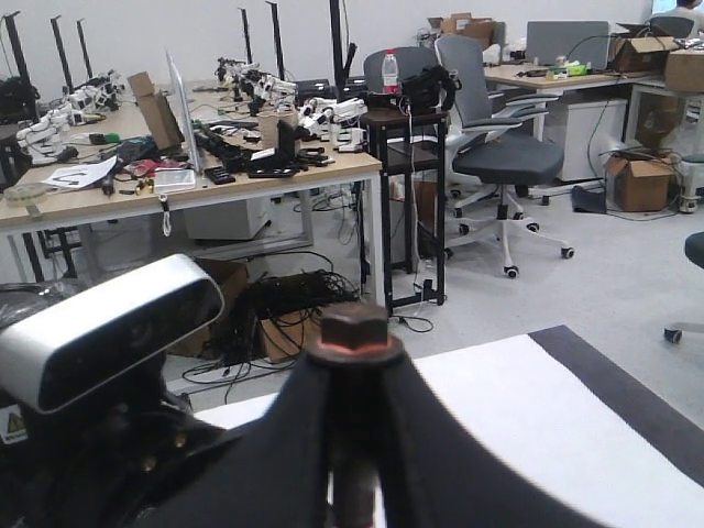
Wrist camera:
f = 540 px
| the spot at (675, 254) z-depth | 2.60 metres |
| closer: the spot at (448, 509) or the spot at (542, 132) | The spot at (448, 509) |
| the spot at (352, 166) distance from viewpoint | 1.76 metres |
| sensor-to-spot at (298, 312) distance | 1.99 metres |
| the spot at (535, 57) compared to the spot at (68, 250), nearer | The spot at (68, 250) |
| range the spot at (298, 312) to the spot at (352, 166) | 0.59 metres |
